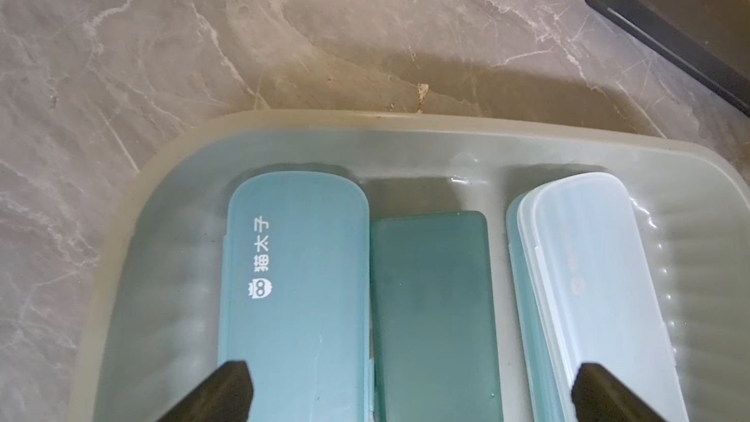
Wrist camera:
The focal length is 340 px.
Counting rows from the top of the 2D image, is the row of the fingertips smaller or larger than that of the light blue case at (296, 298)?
The row number is larger for the fingertips.
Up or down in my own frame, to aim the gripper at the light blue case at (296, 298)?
The gripper should go down.
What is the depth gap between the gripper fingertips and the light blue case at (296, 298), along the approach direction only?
Roughly 7.2 cm ahead of the tips.
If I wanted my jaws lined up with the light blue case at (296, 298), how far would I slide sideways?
5.6 cm to the left.
